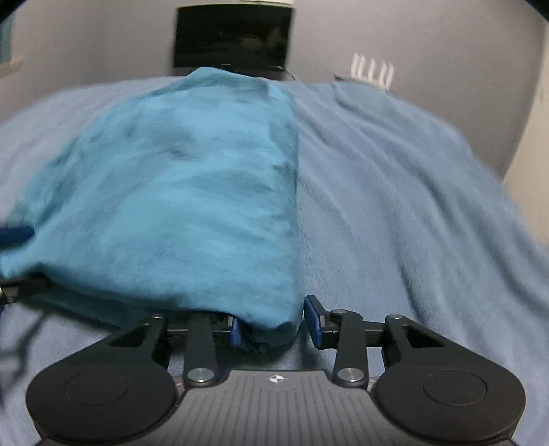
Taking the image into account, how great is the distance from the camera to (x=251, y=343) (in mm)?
133

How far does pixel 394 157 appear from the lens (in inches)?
14.64

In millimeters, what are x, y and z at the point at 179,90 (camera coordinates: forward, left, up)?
(308, 136, 215)

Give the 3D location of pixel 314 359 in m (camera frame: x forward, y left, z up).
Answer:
(0.163, -0.027, -0.083)

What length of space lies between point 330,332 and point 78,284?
0.486 feet

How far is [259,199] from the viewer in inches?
6.71

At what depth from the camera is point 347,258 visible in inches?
9.00

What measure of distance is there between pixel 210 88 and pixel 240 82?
4.5 centimetres

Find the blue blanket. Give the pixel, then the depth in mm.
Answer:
(394, 205), 282 mm

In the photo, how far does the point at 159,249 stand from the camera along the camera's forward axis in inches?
5.18

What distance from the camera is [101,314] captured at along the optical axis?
14.9cm

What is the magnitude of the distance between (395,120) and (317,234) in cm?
43.0

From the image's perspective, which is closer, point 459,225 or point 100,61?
point 459,225

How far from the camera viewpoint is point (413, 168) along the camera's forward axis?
347 millimetres

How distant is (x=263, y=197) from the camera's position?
172mm

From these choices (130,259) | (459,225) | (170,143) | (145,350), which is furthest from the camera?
(459,225)

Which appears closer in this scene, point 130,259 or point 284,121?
point 130,259

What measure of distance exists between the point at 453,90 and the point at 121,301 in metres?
2.406
